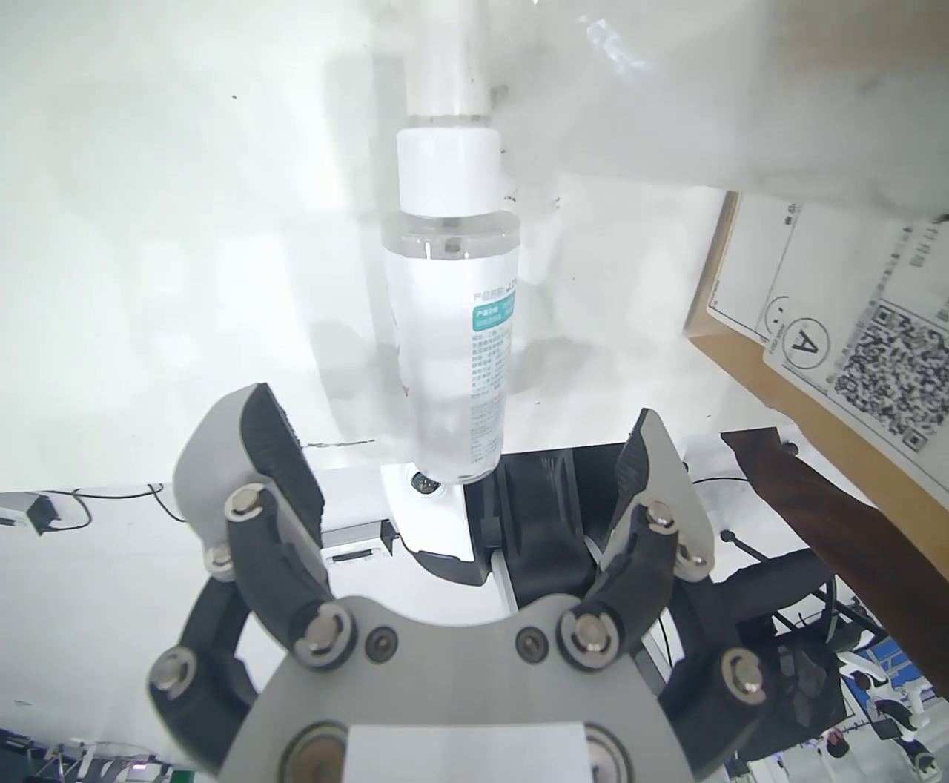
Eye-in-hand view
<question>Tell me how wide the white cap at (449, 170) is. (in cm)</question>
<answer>2.5 cm.</answer>
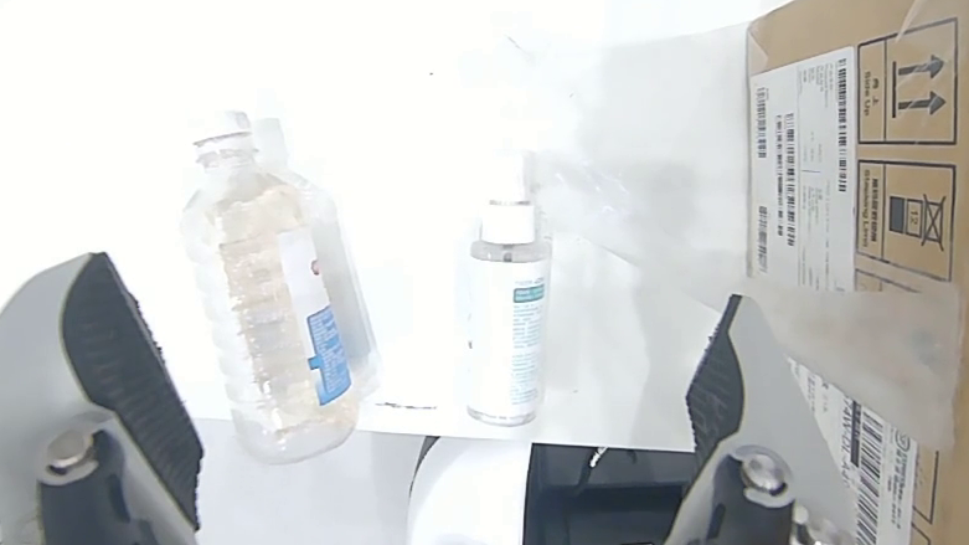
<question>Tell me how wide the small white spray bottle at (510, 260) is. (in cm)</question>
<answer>4.0 cm.</answer>
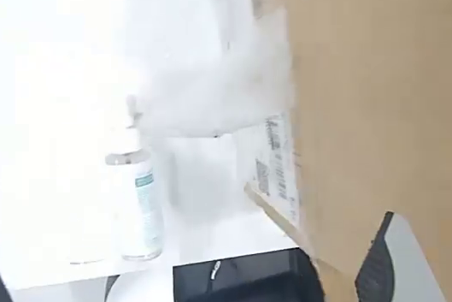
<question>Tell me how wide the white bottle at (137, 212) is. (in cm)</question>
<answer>4.0 cm.</answer>
